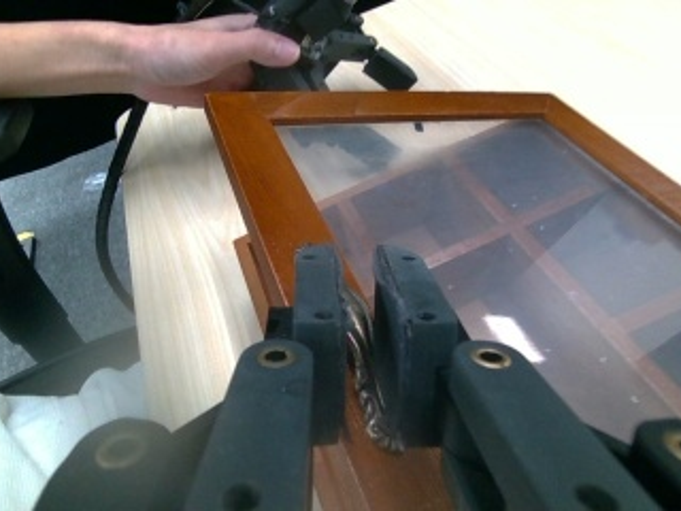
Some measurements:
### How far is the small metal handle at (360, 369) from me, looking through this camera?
about 10.3 cm

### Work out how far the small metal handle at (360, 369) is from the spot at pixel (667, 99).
about 35.0 cm

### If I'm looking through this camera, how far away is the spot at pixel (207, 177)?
about 37.9 cm

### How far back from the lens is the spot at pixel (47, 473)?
about 30.3 cm

